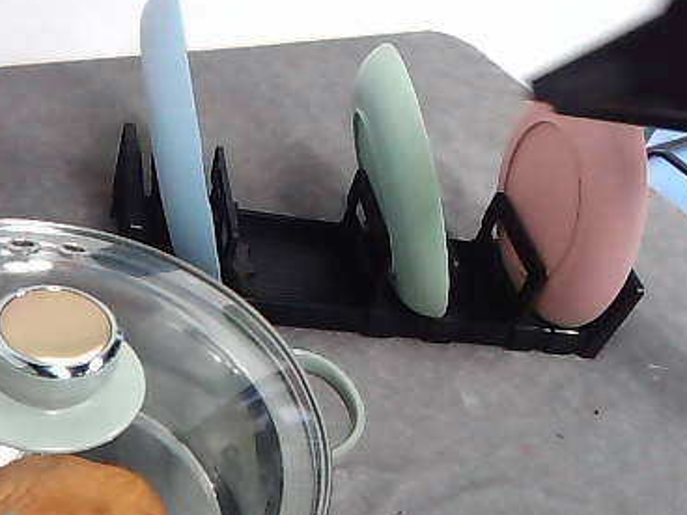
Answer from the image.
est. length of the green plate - 19.7 centimetres
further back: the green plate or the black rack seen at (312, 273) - the black rack
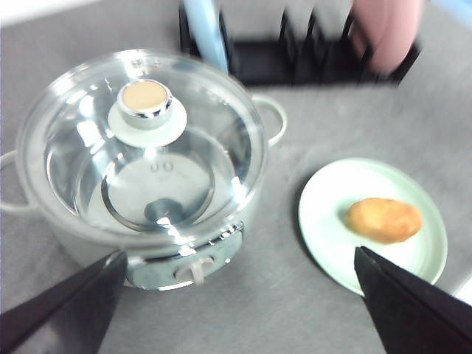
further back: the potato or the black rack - the black rack
